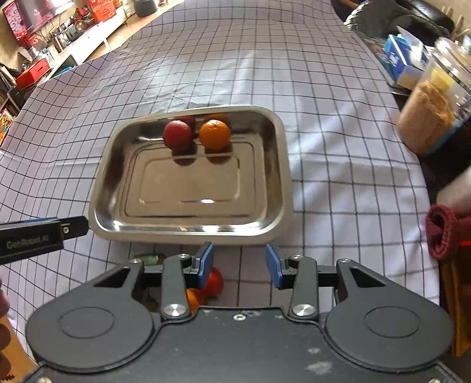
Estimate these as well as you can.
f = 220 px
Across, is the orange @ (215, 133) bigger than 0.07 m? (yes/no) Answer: No
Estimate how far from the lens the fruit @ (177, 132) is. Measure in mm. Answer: 280 mm
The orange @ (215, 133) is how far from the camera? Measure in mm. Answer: 276 mm
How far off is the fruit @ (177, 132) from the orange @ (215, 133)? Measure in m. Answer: 0.053 m
